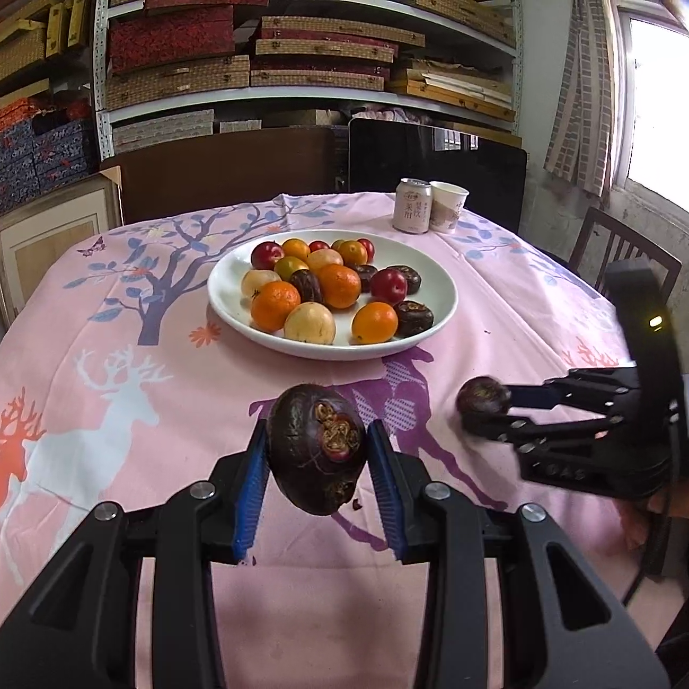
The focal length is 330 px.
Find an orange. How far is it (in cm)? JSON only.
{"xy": [374, 324], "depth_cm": 26.3}
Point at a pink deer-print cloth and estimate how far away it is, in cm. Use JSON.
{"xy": [142, 388], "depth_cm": 24.3}
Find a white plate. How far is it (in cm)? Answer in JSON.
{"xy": [436, 292], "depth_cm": 33.2}
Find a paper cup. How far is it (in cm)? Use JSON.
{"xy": [448, 197], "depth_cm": 49.1}
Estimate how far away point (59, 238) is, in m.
0.876
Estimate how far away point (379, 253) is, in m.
0.411
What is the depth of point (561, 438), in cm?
13.5
